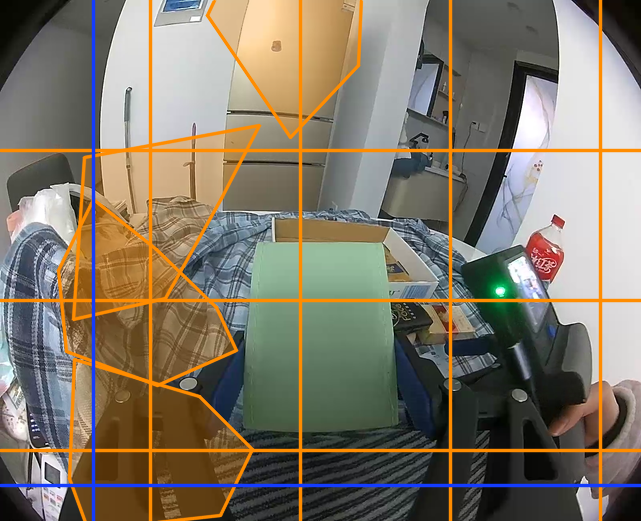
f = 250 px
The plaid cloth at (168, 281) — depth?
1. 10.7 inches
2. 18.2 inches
1
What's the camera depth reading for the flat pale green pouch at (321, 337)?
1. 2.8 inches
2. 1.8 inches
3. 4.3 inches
3
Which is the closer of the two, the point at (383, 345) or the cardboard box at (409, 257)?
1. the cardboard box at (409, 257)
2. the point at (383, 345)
2
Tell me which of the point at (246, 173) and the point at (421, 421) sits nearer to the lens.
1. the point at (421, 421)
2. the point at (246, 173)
1
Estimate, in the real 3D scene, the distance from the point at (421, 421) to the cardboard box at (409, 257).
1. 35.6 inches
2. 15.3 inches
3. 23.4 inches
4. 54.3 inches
2
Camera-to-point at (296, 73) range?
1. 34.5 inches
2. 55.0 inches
1
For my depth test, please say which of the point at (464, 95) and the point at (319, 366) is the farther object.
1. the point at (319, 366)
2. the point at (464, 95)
2
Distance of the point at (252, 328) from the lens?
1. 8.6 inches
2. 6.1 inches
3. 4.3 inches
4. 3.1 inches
3
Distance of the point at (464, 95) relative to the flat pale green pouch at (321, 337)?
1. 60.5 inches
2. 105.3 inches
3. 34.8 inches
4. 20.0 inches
2
